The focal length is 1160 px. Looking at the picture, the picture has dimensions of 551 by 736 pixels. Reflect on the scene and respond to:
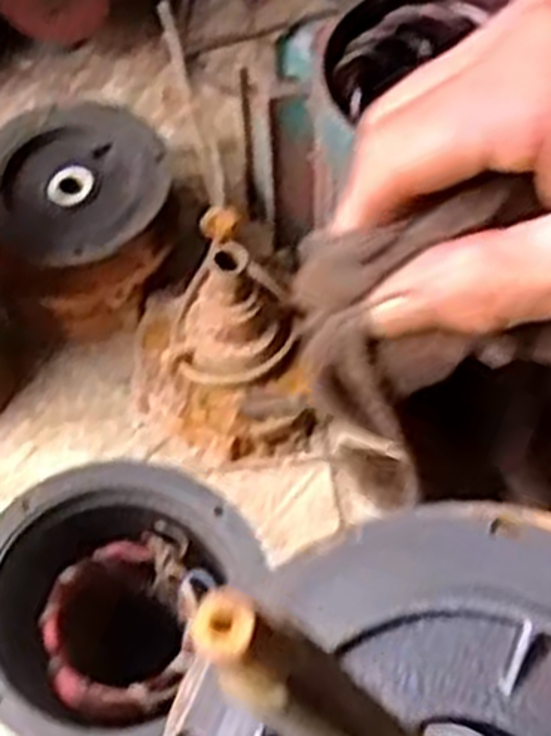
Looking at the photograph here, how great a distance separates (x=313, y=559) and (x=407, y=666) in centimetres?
3.7

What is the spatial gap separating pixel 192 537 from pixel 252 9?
65.0cm

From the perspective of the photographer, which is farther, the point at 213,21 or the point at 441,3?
the point at 213,21

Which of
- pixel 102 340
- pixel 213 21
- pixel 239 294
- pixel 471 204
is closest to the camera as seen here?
pixel 471 204

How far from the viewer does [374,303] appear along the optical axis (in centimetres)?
29.3

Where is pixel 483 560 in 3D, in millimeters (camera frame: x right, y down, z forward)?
(50, 47, 288)

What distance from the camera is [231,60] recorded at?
0.99m

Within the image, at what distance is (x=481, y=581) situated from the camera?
0.29 meters

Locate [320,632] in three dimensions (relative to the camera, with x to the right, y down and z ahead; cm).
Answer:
(1.1, 6.7, 29.4)

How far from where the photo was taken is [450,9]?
792mm

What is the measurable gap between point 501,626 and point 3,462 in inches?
24.35

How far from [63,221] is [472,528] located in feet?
1.92

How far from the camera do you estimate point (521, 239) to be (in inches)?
10.77

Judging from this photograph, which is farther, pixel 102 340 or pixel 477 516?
pixel 102 340

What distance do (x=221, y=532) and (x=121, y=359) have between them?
0.36 metres

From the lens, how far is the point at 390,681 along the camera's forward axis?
0.935 feet

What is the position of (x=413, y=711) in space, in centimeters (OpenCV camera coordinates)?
(3.3, 8.2, 28.0)

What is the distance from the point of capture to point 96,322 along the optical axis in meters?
0.87

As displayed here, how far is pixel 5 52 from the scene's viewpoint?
106.1cm

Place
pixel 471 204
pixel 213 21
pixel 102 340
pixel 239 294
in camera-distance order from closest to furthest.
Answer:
pixel 471 204 → pixel 239 294 → pixel 102 340 → pixel 213 21

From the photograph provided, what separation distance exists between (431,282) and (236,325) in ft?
1.66

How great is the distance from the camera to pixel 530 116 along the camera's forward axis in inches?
10.11

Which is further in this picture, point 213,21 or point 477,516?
point 213,21
